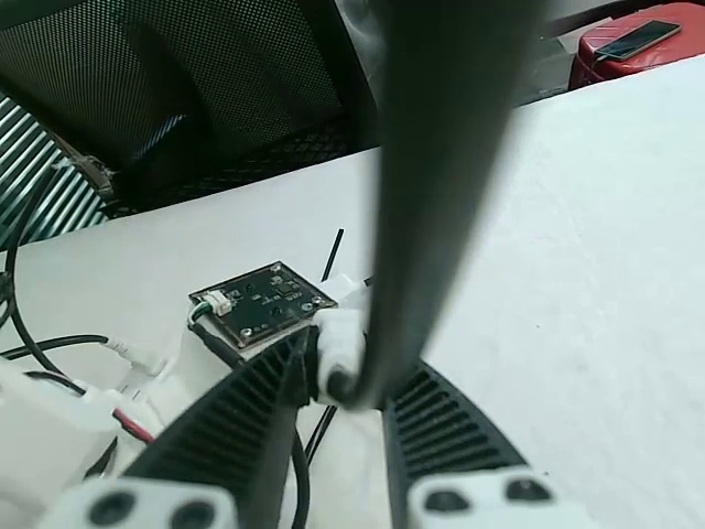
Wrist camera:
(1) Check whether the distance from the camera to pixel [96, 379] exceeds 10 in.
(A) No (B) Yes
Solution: B
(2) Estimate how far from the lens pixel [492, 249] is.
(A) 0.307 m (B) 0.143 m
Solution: A
